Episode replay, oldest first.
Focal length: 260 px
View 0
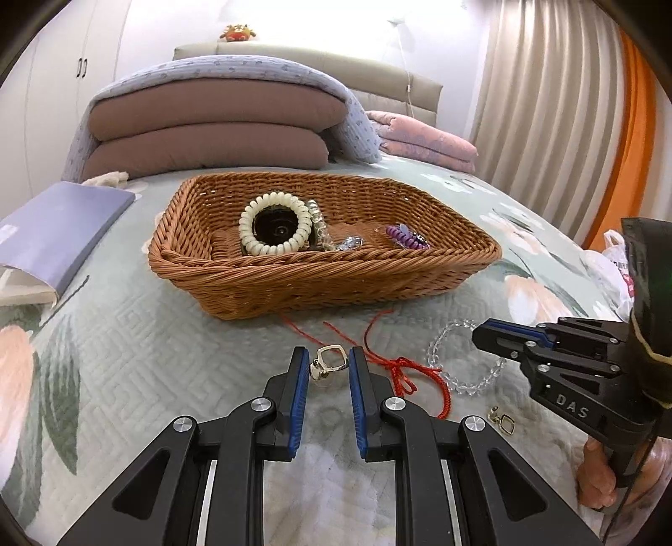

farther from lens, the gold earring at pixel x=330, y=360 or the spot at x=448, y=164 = The spot at x=448, y=164
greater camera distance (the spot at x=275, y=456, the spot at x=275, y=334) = The spot at x=275, y=334
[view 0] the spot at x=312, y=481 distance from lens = 103mm
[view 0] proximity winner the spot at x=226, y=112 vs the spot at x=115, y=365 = The spot at x=115, y=365
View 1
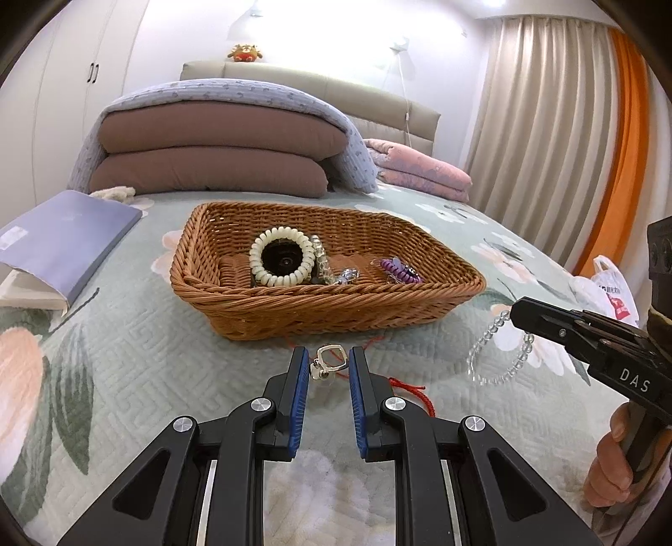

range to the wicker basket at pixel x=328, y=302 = 160mm
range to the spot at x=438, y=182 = 1281mm
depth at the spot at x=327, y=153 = 621mm
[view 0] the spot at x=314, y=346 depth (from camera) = 170mm
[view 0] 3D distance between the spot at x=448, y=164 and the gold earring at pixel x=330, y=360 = 1452mm
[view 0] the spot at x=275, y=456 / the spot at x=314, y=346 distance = 103mm
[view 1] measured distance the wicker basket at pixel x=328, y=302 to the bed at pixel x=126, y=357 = 161mm
